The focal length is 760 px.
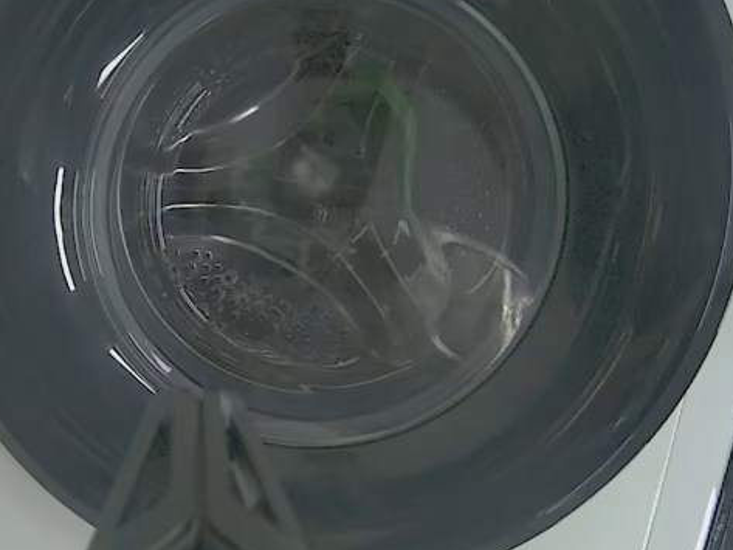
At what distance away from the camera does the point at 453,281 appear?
51.4 cm

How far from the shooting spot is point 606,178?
19.07 inches

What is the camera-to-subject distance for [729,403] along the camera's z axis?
55.5 cm

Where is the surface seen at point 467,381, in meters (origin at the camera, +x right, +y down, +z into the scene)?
(0.062, 0.069, 0.504)

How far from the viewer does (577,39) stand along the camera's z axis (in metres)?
0.469

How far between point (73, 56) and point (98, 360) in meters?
0.194

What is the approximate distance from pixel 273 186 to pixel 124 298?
0.414ft

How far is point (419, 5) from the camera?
479 mm

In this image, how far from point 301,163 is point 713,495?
0.364m

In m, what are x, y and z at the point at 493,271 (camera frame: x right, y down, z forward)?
(0.078, -0.001, 0.509)

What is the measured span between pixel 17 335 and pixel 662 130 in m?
0.403

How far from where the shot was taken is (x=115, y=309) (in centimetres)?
50.0

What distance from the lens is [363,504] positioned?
0.500 meters

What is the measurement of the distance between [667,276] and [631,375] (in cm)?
6.1

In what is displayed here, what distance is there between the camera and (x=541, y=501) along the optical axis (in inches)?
19.42

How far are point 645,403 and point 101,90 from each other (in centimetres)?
38.7

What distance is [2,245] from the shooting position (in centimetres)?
45.0

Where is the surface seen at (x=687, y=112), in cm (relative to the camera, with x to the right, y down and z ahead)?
(17.5, -8.9, 46.9)
